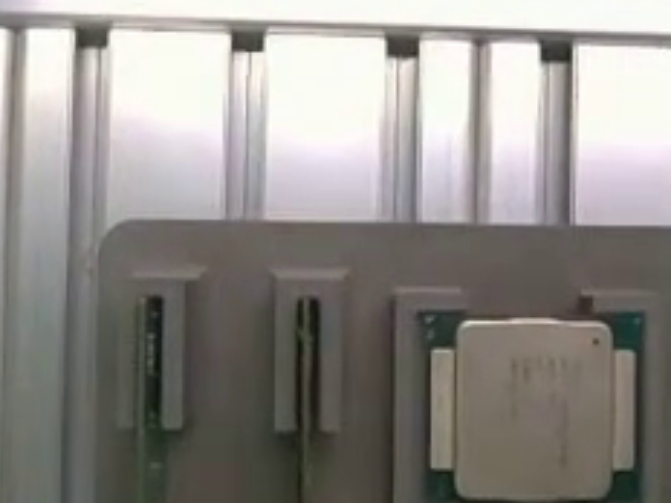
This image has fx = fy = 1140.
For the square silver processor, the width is 0.037 metres.
